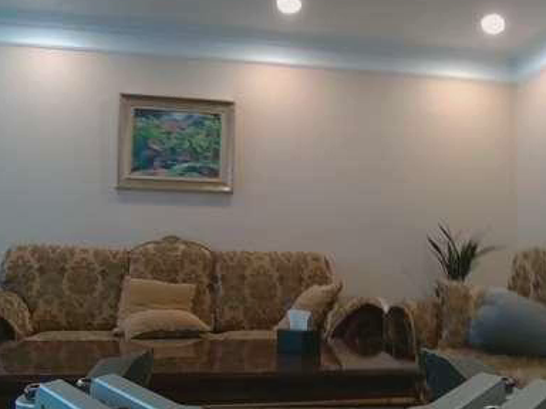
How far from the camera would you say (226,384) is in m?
1.621

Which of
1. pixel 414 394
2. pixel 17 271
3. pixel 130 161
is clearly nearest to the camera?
pixel 414 394

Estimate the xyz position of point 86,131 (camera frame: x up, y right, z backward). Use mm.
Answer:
(492, -1264, -3763)

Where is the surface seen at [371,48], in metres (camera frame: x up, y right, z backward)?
(1.158, 0.735, -4.239)

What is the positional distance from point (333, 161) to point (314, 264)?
0.856 m

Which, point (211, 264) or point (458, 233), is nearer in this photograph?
point (211, 264)

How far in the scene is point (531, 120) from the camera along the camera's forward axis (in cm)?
425.6

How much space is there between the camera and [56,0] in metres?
3.635

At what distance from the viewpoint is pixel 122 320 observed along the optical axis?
123.85 inches

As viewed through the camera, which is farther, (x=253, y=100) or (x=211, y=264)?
(x=253, y=100)

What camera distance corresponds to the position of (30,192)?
3633mm

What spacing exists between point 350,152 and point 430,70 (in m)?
0.928

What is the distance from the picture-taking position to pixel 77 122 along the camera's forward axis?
12.337 ft

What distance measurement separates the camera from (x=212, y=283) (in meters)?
3.507

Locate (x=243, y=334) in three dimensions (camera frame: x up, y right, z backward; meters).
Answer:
(-0.773, -0.174, -3.266)

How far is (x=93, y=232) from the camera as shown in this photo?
12.061 feet

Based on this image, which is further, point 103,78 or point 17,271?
point 103,78

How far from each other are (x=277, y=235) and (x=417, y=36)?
5.892 ft

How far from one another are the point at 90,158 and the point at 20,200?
528mm

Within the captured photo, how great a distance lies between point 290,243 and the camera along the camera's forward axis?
3933 millimetres

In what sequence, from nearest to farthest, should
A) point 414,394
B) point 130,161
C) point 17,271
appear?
point 414,394 < point 17,271 < point 130,161

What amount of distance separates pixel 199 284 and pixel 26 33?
206.8 centimetres

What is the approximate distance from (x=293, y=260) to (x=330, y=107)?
4.042ft
